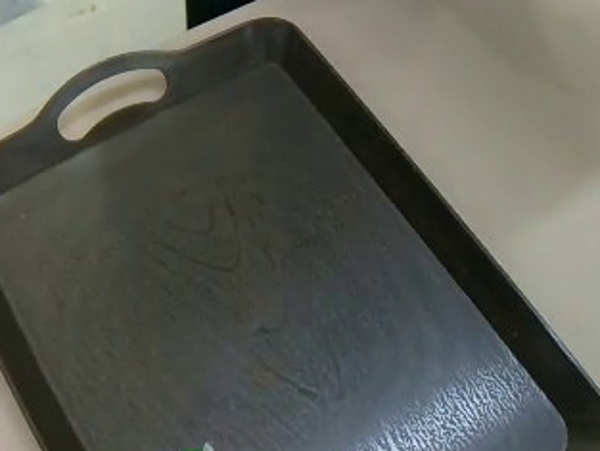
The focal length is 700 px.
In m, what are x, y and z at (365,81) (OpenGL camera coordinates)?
(0.048, 0.109, -0.516)

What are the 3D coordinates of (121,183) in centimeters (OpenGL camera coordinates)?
(-12.1, 2.9, -46.1)

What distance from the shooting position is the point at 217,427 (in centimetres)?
39.2

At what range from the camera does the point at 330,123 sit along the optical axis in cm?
48.7

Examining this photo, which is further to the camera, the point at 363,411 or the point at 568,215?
the point at 568,215

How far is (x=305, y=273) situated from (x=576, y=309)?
18.5 centimetres

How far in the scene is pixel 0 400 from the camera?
15.73 inches

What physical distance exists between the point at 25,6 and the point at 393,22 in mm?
1485

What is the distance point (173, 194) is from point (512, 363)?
9.72 inches

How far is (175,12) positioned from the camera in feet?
5.667

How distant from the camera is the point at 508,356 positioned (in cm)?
41.8

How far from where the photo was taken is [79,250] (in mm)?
438

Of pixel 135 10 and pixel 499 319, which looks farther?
pixel 135 10

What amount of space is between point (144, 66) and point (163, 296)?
0.166 meters

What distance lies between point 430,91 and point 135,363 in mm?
293

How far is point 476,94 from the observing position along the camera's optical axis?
1.698ft

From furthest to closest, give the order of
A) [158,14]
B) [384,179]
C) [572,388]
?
[158,14] > [384,179] > [572,388]

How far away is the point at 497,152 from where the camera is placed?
494mm

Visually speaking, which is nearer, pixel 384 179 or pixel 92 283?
pixel 92 283

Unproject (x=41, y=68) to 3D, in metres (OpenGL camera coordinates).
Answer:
(-0.649, 0.389, -1.621)

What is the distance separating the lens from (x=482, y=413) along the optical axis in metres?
0.402

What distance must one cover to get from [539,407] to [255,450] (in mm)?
176

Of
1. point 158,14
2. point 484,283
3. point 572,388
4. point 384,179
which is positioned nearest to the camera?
point 572,388
